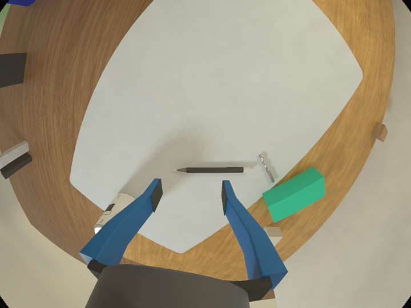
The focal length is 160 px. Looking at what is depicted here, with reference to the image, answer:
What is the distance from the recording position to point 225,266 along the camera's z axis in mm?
450

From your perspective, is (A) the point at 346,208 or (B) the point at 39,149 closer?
(A) the point at 346,208

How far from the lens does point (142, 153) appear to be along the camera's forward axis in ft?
0.900

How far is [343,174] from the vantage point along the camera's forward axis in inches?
11.31

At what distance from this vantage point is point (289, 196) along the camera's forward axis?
0.842 feet

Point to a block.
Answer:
(295, 194)

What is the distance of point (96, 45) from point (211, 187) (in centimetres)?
132.4

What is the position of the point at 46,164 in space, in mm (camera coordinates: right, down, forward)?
(-2046, 143, 1243)

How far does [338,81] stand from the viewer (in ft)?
0.660

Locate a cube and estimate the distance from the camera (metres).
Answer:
[377,133], 0.213 metres

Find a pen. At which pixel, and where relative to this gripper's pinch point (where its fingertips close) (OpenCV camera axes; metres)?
(215, 170), offset (0.031, -0.004, 0.126)

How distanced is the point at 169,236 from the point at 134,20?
1279 mm

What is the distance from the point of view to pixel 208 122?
0.249 metres

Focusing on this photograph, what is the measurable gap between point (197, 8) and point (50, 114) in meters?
1.787

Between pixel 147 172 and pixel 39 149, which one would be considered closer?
pixel 147 172

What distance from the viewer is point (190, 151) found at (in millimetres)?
271

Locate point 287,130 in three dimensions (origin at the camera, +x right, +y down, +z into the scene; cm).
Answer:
(14.6, -4.1, 24.9)

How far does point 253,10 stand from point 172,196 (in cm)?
38.3

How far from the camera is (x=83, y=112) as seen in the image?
995mm
